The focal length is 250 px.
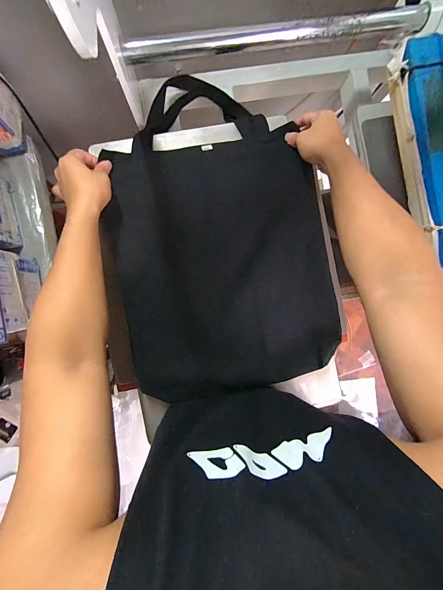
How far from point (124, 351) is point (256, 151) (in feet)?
1.498

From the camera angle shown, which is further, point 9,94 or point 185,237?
point 9,94

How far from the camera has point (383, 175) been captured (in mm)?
534

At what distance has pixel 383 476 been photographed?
0.193m

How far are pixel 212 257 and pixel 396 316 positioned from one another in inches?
12.40

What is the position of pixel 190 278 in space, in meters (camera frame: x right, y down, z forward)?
(-0.060, -0.032, 0.490)

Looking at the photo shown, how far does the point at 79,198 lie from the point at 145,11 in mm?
489

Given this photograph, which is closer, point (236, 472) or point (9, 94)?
point (236, 472)

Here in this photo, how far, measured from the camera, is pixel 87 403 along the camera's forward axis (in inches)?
10.38

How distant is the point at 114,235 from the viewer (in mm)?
458

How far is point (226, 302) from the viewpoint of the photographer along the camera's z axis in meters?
0.490

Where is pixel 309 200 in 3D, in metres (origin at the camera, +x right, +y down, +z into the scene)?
(0.170, -0.184, 0.489)

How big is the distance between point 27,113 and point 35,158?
0.111 meters

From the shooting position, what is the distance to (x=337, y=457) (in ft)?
0.729

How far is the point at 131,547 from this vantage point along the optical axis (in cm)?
17.9

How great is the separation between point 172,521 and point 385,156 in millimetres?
677

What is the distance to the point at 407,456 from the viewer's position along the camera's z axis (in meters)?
0.201

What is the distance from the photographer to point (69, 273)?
13.24 inches

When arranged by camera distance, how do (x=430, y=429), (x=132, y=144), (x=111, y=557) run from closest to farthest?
1. (x=111, y=557)
2. (x=430, y=429)
3. (x=132, y=144)

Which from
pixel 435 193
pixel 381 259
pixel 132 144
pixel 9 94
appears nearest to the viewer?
pixel 381 259

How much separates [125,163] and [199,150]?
0.141 meters

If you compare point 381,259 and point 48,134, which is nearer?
point 381,259

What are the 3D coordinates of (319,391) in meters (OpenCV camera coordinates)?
(0.205, 0.201, 0.526)
